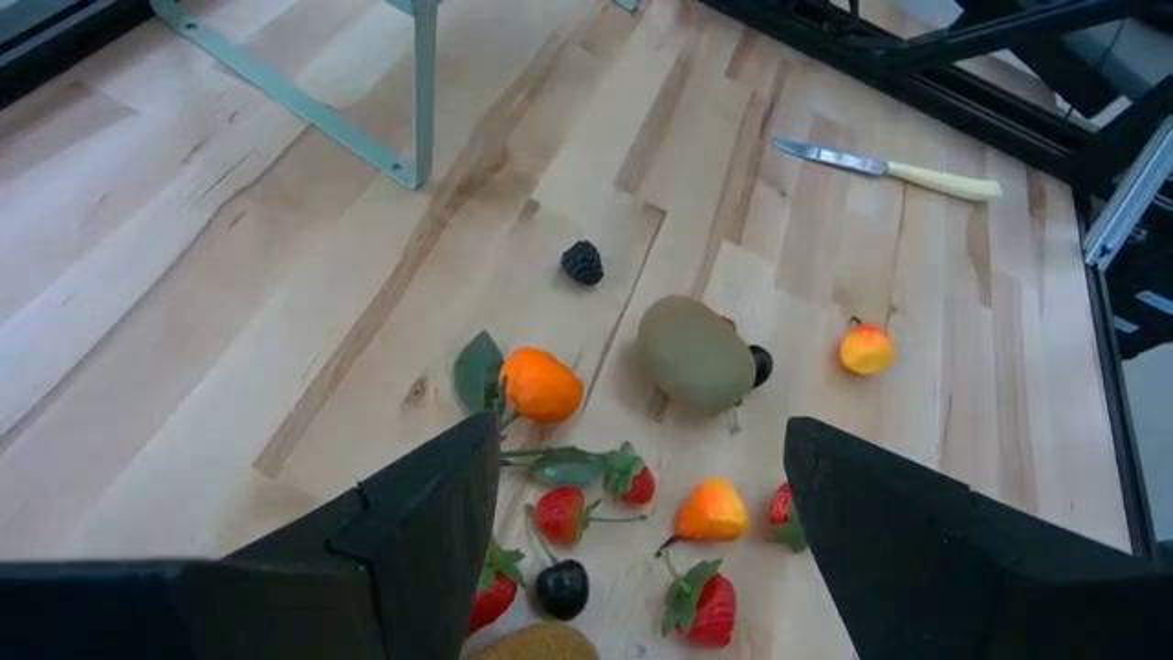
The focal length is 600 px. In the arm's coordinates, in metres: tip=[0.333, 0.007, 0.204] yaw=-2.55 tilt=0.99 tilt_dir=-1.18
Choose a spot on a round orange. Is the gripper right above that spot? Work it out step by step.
Round orange: pixel (543, 385)
Spot straight below the gripper: (497, 610)
Offset right in the image ≈ 0.011 m
Offset up in the image ≈ 0.096 m
Image right, in the arm's axes = (cos(yaw), sin(yaw)) = (cos(-2.55), sin(-2.55)) = (-0.830, -0.558)
Image up, in the arm's axes = (-sin(yaw), cos(yaw)) = (0.558, -0.830)
Move = offset right × image right + offset up × image up = 0.011 × (-0.830, -0.558) + 0.096 × (0.558, -0.830) = (0.044, -0.086) m
Target = tip + move = (0.333, 0.007) + (0.044, -0.086) = (0.377, -0.079) m
Distance to move = √(0.044² + (-0.086)²) = 0.097 m
Lined up (within 0.02 m)? 0.097 ≥ 0.02, so no
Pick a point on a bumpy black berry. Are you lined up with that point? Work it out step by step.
Bumpy black berry: pixel (580, 257)
Spot straight below the gripper: (497, 610)
Offset right in the image ≈ 0.031 m
Offset up in the image ≈ 0.195 m
Image right, in the arm's axes = (cos(yaw), sin(yaw)) = (cos(-2.55), sin(-2.55)) = (-0.830, -0.558)
Image up, in the arm's axes = (-sin(yaw), cos(yaw)) = (0.558, -0.830)
Move = offset right × image right + offset up × image up = 0.031 × (-0.830, -0.558) + 0.195 × (0.558, -0.830) = (0.083, -0.179) m
Target = tip + move = (0.333, 0.007) + (0.083, -0.179) = (0.416, -0.172) m
Distance to move = √(0.083² + (-0.179)²) = 0.197 m
Lined up (within 0.02 m)? 0.197 ≥ 0.02, so no
